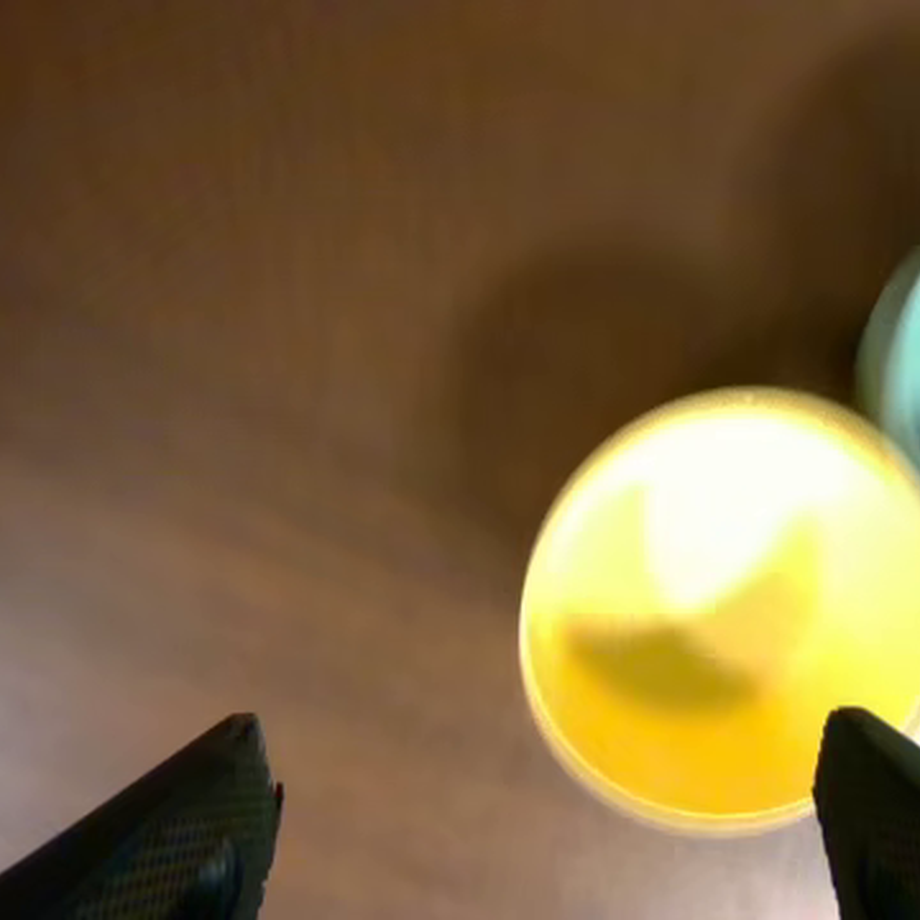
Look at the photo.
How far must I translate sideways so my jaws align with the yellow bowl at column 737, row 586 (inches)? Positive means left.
-2.4
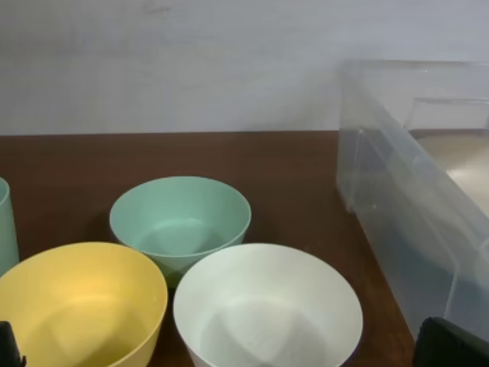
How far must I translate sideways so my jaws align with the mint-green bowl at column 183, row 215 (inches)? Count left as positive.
+1.5
